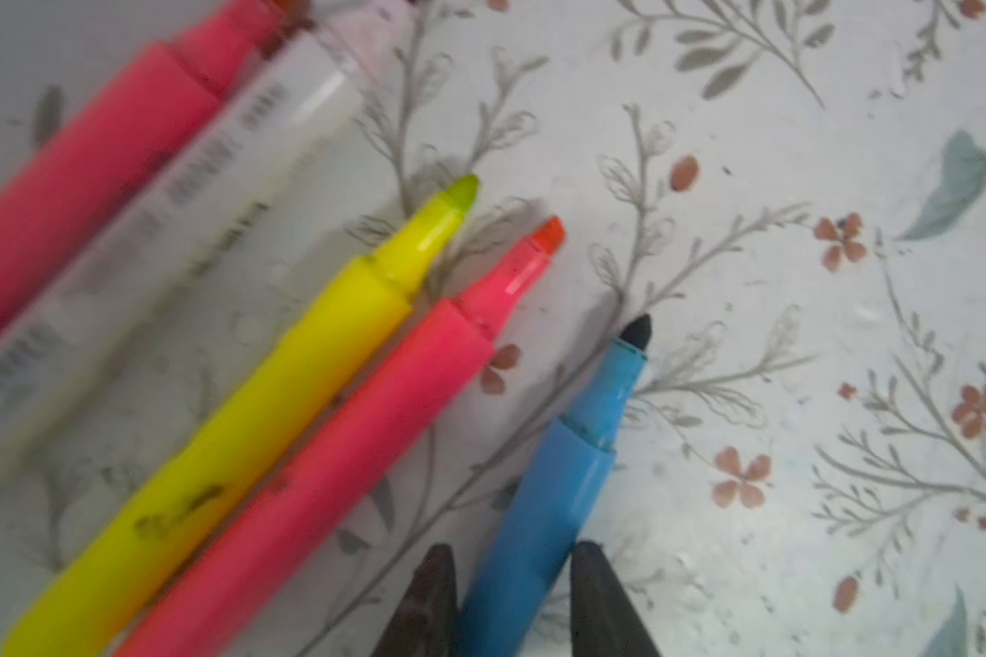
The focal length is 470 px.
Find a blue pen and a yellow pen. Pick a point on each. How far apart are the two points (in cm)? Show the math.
Blue pen: at (575, 457), depth ≈ 8.9 cm
Yellow pen: at (86, 608), depth ≈ 8.7 cm
Gap across the image ≈ 9.3 cm
Depth gap = 8.9 - 8.7 = 0.2 cm
Straight-line distance = √(gap across the image² + depth gap²) = √(9.3² + 0.2²) = 9.3 cm
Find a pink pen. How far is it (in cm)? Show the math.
Pixel: (443, 354)
Edges: (308, 444), (364, 496)
Span in pixels = √((364 - 308)² + (496 - 444)²) = 76 px
True span ≈ 1.4 cm
Depth = focal length · true span / span in pixels = 470 · 1.4 / 76 = 8.7 cm
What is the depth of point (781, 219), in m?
0.10
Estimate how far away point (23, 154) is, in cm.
9.5
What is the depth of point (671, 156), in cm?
10.4
